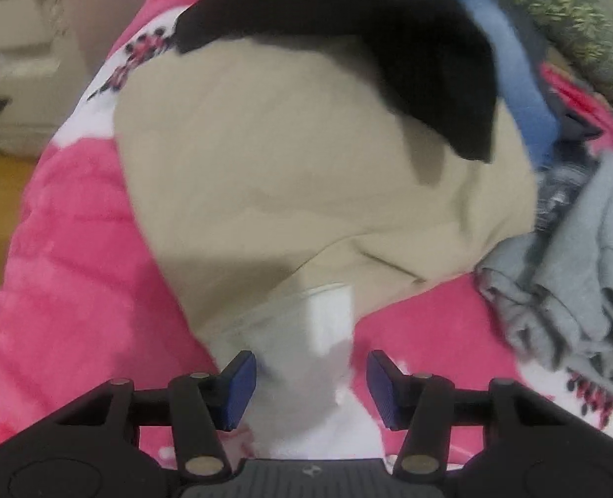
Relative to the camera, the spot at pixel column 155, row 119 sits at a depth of 19.8 cm.
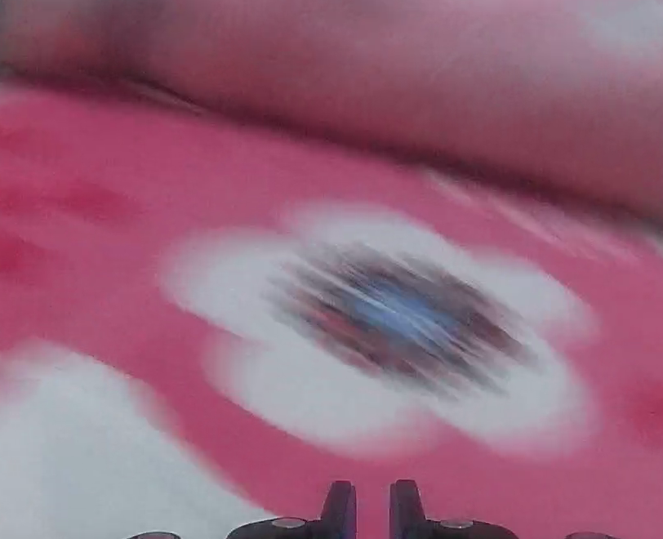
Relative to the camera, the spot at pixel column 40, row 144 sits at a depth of 46.8 cm.
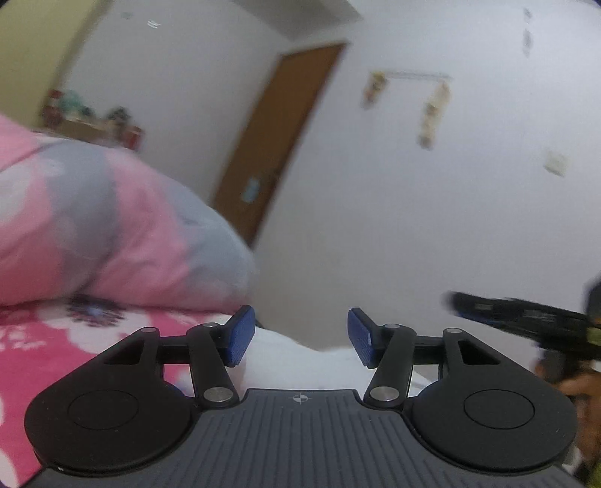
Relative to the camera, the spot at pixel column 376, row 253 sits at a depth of 120.5 cm.
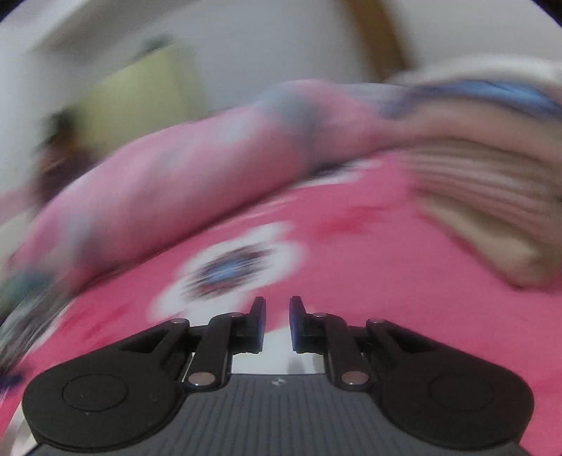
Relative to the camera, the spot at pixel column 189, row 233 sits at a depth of 57.2 cm.
